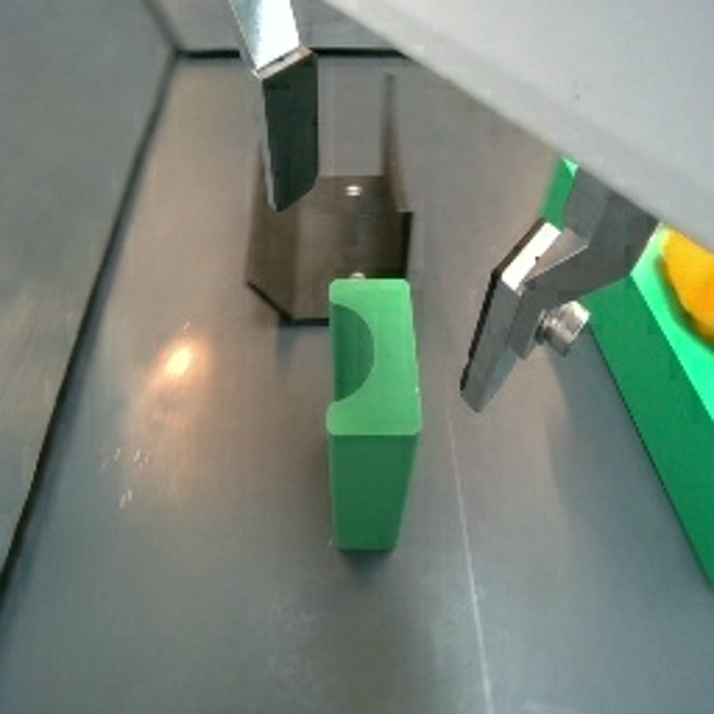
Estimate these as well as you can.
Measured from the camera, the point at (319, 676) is 0.21 meters away.
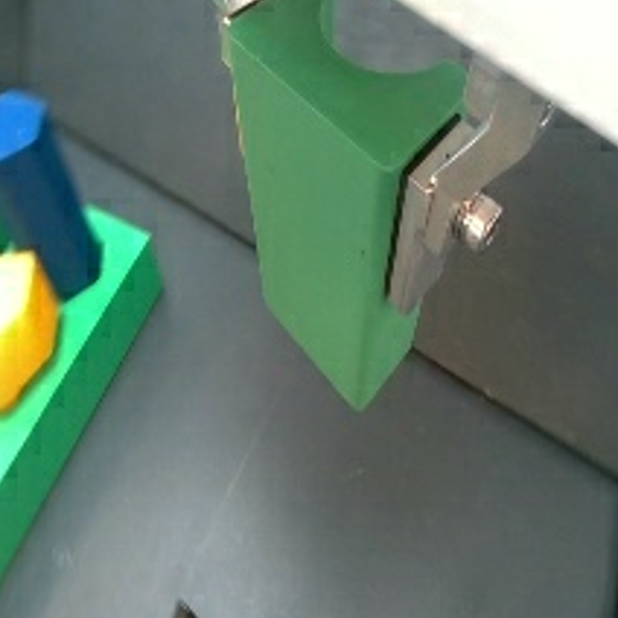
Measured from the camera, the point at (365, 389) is 0.18 meters away.
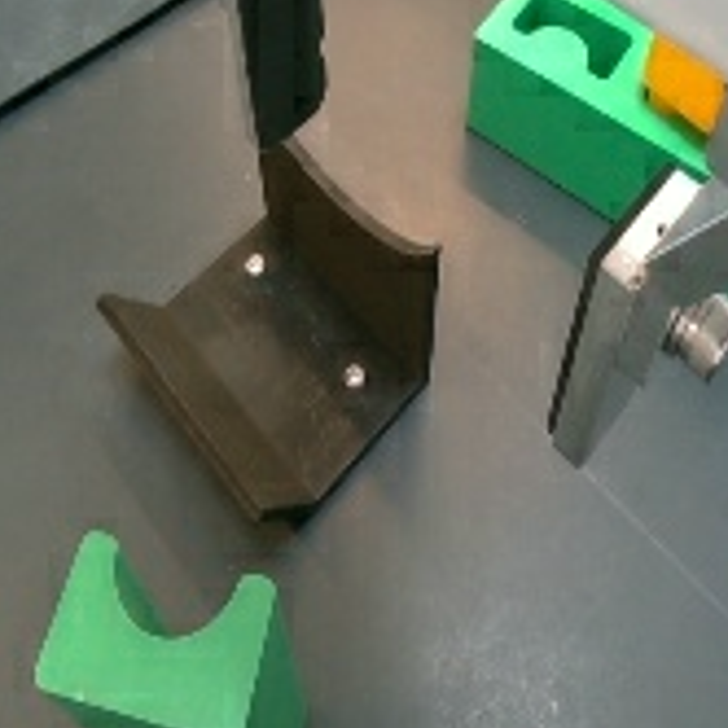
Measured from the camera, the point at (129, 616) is 0.19 meters away.
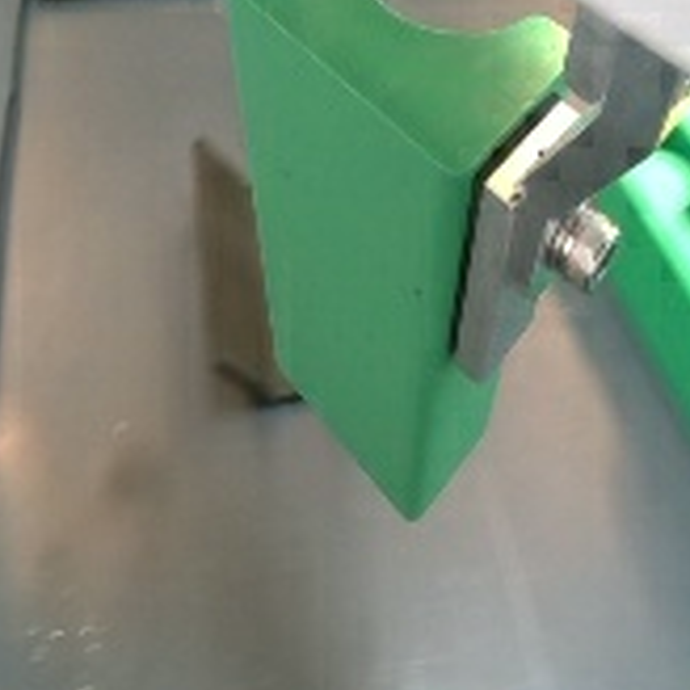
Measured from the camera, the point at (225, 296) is 0.34 meters away.
